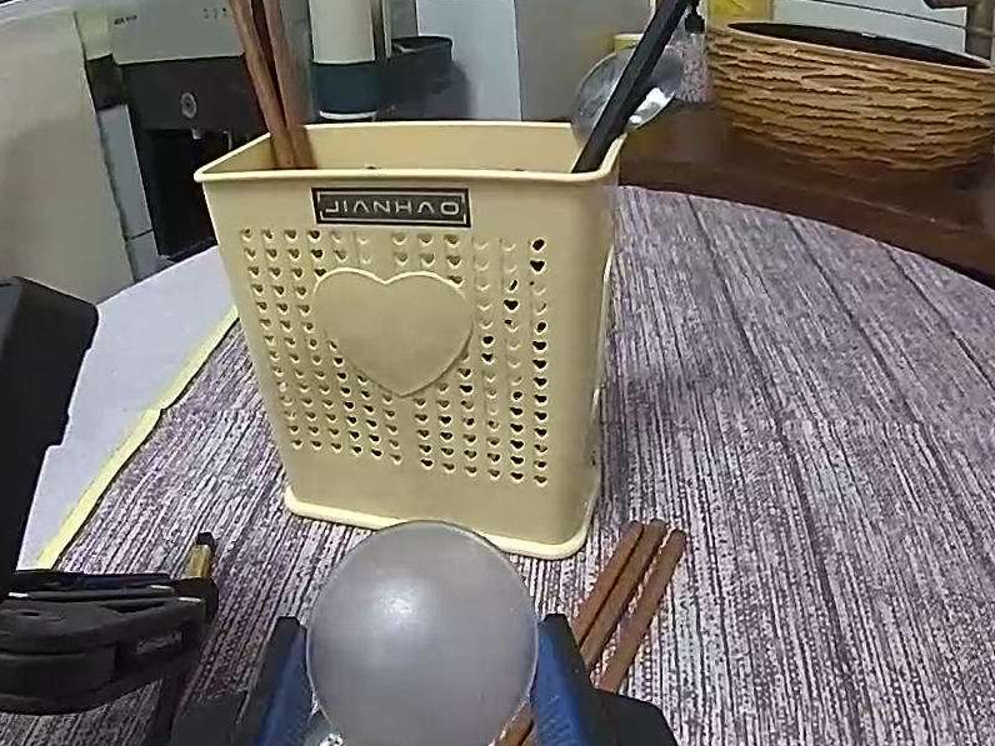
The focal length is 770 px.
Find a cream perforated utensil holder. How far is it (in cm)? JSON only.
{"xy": [415, 288], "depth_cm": 24.8}
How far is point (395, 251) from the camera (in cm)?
24.4
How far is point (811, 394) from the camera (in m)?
0.378
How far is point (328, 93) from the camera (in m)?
0.819
